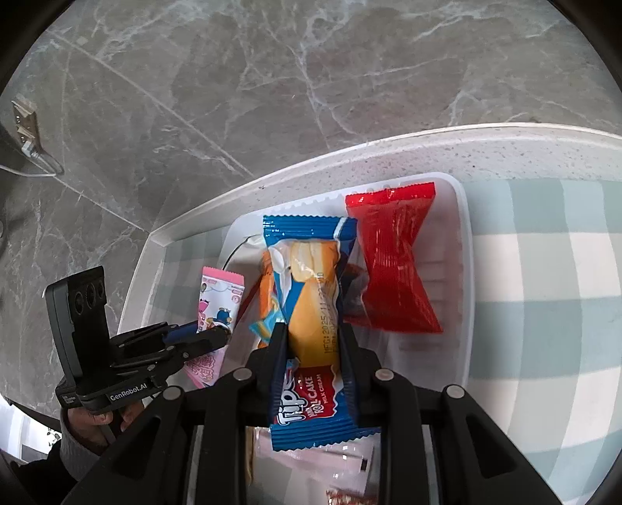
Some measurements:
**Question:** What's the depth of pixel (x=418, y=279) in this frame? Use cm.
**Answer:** Estimated at 14 cm.

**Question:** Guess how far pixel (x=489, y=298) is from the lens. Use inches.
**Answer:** It's about 5 in away.

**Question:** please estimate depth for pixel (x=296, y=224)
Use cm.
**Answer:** Close to 14 cm.

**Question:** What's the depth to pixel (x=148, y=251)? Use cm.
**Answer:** The depth is 51 cm.

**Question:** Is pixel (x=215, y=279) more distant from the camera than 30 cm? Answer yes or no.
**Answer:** No

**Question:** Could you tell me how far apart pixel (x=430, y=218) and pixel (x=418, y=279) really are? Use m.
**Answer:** Straight line: 0.07 m.

